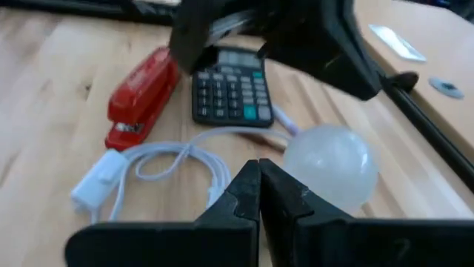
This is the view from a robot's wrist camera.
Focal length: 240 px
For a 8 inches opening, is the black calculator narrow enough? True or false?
True
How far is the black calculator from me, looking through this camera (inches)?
14 inches
